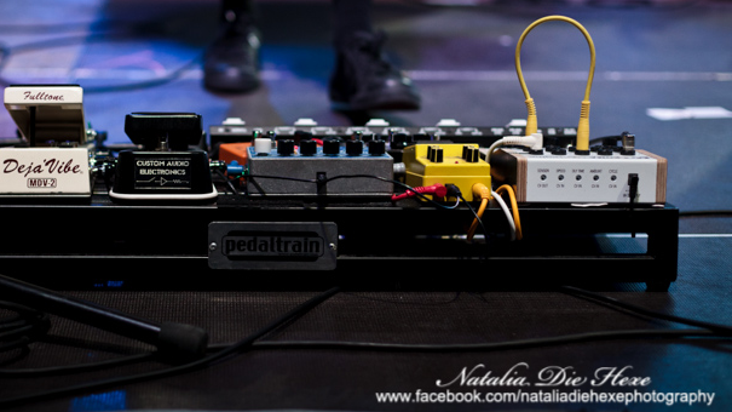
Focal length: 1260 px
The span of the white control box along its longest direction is 0.19 m.
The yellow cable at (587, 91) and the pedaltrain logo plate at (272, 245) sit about 0.40 m from each other.
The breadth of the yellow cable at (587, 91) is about 0.08 m.
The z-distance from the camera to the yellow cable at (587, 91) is 1.45 m.
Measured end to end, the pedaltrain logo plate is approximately 0.14 m.
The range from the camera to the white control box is 1.39 m.
